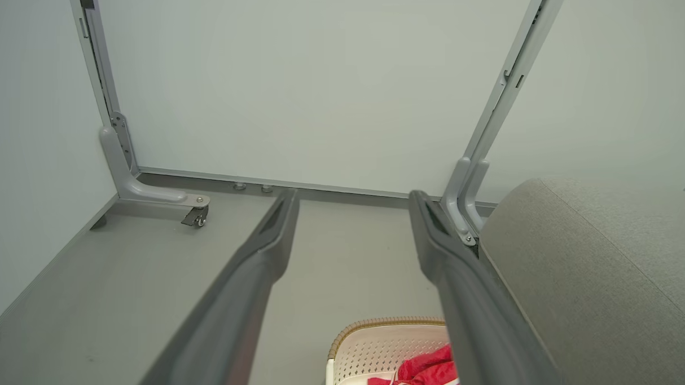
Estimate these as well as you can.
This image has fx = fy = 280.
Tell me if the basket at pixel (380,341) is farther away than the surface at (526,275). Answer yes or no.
no
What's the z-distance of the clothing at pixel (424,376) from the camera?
44.3 cm
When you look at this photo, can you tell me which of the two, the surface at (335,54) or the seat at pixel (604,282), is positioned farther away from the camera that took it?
the surface at (335,54)
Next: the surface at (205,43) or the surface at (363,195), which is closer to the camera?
the surface at (205,43)
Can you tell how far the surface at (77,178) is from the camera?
54.2 cm
